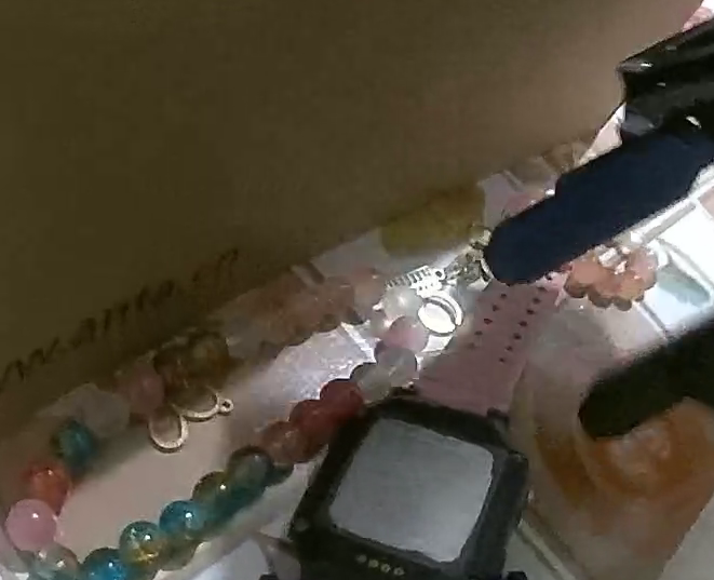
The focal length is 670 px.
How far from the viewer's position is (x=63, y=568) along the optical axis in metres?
0.116

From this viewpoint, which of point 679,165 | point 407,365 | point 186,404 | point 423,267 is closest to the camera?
point 679,165

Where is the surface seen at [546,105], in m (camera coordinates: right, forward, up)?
(0.060, 0.208, 0.063)

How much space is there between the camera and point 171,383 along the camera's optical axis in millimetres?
148

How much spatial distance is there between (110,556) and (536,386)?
12.4 cm

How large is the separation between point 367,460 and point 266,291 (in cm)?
6.0

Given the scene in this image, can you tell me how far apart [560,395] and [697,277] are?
4.32 inches

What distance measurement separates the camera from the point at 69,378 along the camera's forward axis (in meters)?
0.136

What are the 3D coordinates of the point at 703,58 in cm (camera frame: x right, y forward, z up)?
(8.1, 13.8, 6.0)

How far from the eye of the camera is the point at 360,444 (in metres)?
0.134

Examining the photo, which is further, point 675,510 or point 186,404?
point 675,510

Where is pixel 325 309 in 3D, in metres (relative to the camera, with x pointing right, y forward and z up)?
(-0.008, 0.176, -0.005)

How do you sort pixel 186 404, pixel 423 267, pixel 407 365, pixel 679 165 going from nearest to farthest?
pixel 679 165
pixel 186 404
pixel 407 365
pixel 423 267

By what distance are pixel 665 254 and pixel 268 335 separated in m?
0.172

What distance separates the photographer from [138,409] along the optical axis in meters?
0.143

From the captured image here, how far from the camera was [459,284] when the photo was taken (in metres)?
0.197

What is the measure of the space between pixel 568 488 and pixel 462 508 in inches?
2.24

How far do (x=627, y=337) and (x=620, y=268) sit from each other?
31 mm

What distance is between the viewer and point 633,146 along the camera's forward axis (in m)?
0.128

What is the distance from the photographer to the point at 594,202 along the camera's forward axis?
133 mm

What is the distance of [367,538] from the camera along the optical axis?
0.120 metres

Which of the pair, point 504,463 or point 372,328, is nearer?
point 504,463

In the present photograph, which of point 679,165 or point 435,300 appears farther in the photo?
point 435,300
